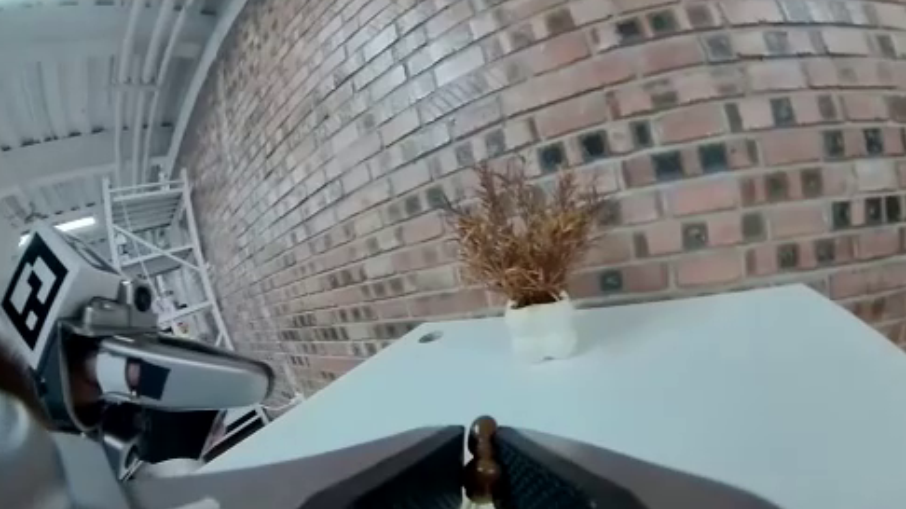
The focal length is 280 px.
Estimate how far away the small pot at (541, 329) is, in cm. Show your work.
True size ≈ 8.5 cm
Edge pixels: (509, 334), (574, 324)
Apparent size = √((574 − 509)² + (334 − 324)²) = 66 px
Distance = focal length × true size / apparent size = 280 × 8.5 / 66 = 36.1 cm
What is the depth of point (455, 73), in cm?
47.9
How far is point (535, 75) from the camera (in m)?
0.422
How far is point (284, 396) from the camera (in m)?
1.395
